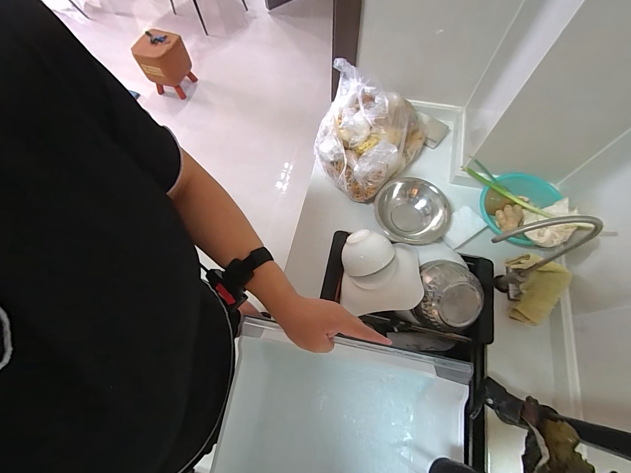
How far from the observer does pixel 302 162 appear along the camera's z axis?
189.2 cm

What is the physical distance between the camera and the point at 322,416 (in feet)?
1.756

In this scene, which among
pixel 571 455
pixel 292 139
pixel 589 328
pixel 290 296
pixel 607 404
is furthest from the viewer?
pixel 292 139

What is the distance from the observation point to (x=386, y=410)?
0.542m

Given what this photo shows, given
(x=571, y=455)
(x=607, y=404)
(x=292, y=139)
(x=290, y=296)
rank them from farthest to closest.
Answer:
(x=292, y=139) > (x=607, y=404) > (x=290, y=296) > (x=571, y=455)

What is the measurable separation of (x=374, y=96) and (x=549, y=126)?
1.219ft

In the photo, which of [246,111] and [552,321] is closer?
[552,321]

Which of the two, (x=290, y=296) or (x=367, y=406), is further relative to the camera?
(x=367, y=406)

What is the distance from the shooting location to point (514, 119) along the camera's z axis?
1.893ft

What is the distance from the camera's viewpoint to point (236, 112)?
210.2cm

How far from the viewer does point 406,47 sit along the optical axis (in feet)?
2.776

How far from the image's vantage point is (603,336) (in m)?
0.517

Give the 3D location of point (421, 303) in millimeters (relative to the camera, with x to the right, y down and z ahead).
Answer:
(219, 137, 582)

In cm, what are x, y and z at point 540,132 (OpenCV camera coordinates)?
(45.6, -21.1, 57.3)

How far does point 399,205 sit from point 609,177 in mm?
403

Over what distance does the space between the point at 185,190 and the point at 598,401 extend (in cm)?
75.2

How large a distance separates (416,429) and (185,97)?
229.0cm

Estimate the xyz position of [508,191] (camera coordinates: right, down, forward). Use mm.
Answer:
(454, -106, 667)

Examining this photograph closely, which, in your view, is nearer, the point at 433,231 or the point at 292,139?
the point at 433,231

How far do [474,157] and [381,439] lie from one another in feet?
2.067

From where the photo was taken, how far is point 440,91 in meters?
0.904

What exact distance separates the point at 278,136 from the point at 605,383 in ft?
6.585

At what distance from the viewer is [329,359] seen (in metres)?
0.566
